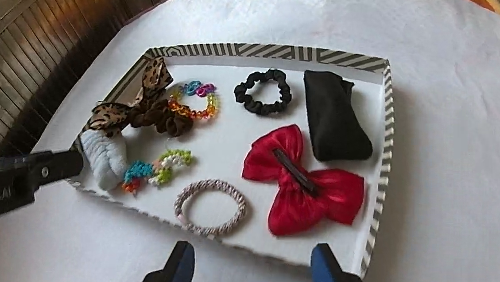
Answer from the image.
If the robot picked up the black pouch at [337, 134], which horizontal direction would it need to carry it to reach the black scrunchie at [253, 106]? Left
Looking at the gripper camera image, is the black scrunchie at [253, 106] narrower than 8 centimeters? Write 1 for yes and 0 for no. 1
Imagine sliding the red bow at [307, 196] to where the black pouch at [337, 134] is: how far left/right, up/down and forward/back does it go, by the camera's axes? Right by 2.7 centimeters, up by 5.0 centimeters, forward by 0.7 centimeters
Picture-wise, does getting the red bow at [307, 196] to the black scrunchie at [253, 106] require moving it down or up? Up
